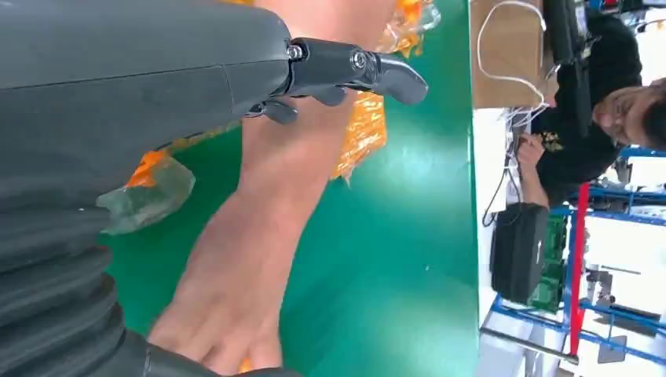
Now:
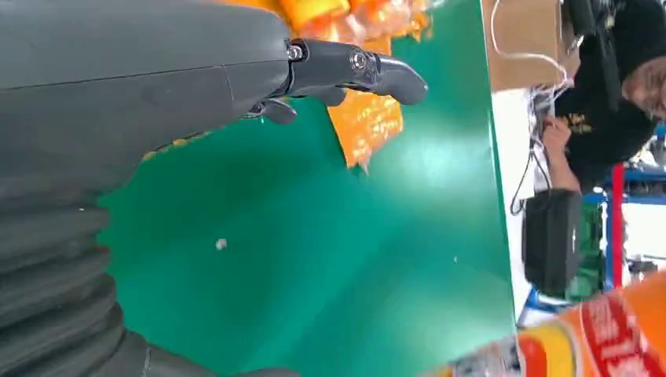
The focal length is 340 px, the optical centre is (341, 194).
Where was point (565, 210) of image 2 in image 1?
[532, 224]
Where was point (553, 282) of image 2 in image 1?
[517, 291]
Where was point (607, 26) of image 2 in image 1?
[584, 55]
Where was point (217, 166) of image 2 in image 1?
[205, 177]
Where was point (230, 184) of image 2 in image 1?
[217, 195]
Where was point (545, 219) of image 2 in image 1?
[514, 232]
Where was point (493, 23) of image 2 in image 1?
[479, 43]
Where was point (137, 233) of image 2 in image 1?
[122, 242]
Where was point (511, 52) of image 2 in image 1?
[494, 73]
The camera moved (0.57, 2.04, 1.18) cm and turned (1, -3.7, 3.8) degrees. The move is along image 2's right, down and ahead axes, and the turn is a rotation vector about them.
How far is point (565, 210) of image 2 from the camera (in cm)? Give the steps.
Same point in image 1: (532, 224)
Lens distortion: small
Without the rotation = (532, 224) rotated by (-1, 3.7, -3.8) degrees = (564, 217)
Shift in y = 217 − 210 = 7 px, too small to triangulate
Estimated depth ≈ 86.9 cm
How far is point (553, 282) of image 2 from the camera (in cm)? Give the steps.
Same point in image 1: (517, 291)
Lens distortion: small
Without the rotation = (517, 291) rotated by (-1, 3.7, -3.8) degrees = (553, 288)
Shift in y = 288 − 282 = 6 px, too small to triangulate
Estimated depth ≈ 89.4 cm
